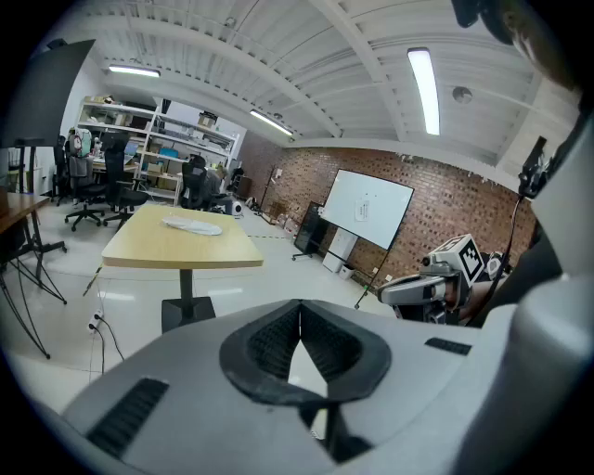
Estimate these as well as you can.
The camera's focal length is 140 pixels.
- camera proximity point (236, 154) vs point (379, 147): point (379, 147)
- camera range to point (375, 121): 2.04 meters
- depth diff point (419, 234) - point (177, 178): -0.53 meters
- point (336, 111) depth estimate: 2.23 meters
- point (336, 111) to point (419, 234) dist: 2.72 meters
